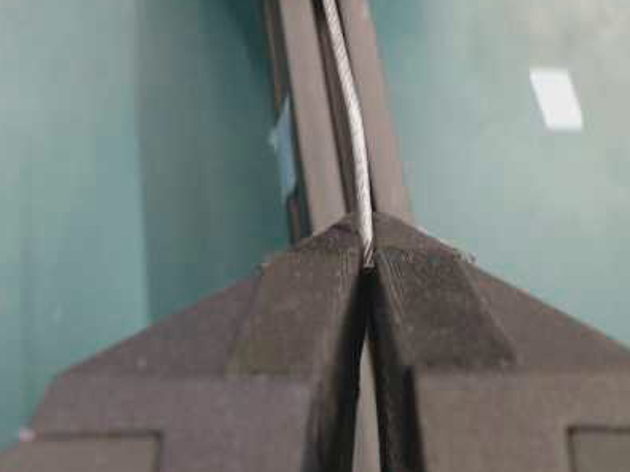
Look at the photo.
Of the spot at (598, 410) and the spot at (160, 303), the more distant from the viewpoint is the spot at (160, 303).
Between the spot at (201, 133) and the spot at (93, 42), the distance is 0.035 m.
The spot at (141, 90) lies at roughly 0.234 m from the camera.
